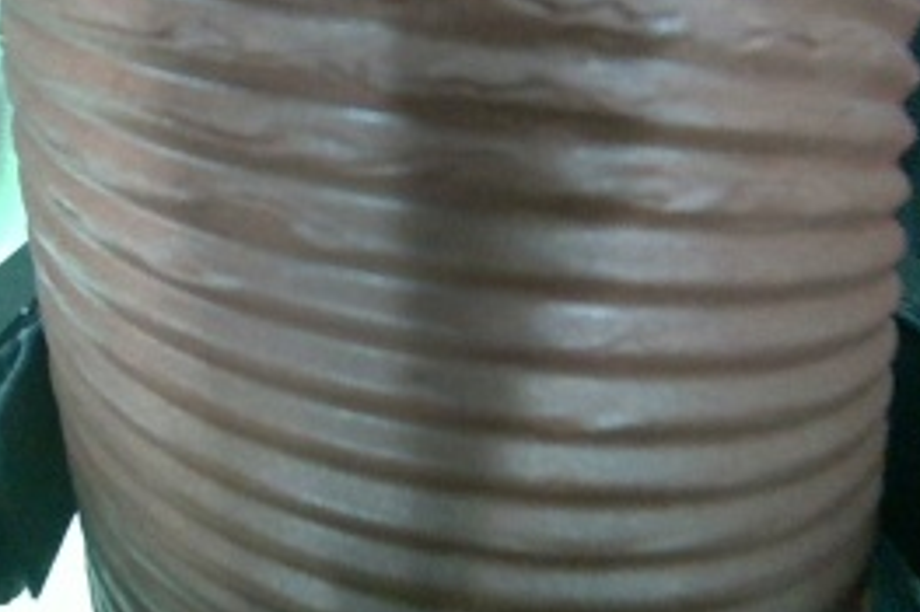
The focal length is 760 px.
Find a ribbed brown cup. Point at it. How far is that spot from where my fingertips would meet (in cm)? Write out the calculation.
Where the fingertips would meet: at (436, 250), depth ≈ 11.4 cm
Ribbed brown cup: at (470, 215), depth ≈ 4.6 cm
Forward = object depth - fingertip depth = 4.6 - 11.4 = -6.8 cm
Right of the fingertips ≈ -0.4 cm
Down from the fingertips ≈ -0.7 cm
Distance = √(forward² + right² + down²) = √((-6.8)² + (-0.4)² + (-0.7)²) = 6.8 cm
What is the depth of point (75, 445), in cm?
6.5
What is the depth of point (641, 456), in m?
0.049
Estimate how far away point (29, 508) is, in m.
0.069
